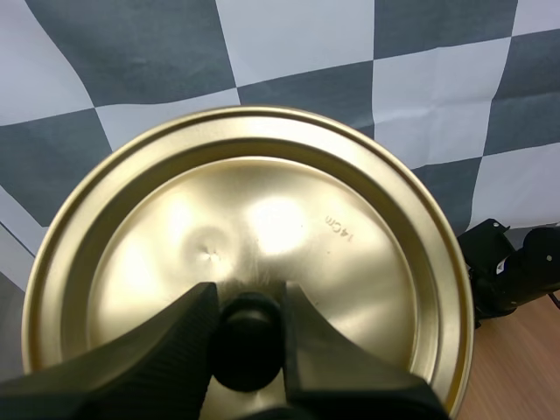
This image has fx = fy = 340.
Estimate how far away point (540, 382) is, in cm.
46.9
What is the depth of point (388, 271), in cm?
15.0
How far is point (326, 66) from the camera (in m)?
0.381
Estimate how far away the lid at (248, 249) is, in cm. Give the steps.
True size ≈ 17.2 cm
Edge pixels: (49, 229), (464, 272)
Apparent size = √((464 − 49)² + (272 − 229)²) = 417 px
Depth = focal length × true size ÷ apparent size = 340 × 17.2 ÷ 417 = 14.0 cm
